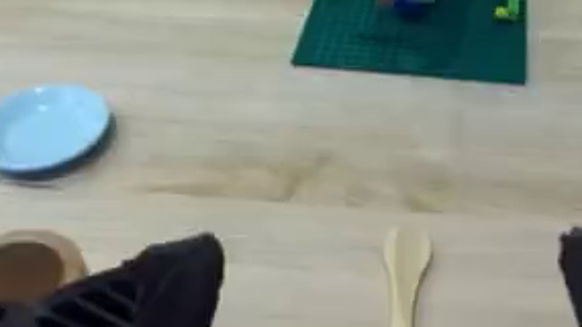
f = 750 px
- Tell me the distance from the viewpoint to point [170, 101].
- 50.1 cm
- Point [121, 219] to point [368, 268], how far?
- 14.1 cm
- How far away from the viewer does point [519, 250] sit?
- 38.6 cm
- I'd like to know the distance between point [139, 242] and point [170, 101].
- 12.1 cm
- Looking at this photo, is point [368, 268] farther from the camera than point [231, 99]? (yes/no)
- no
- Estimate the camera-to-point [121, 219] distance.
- 42.7 cm
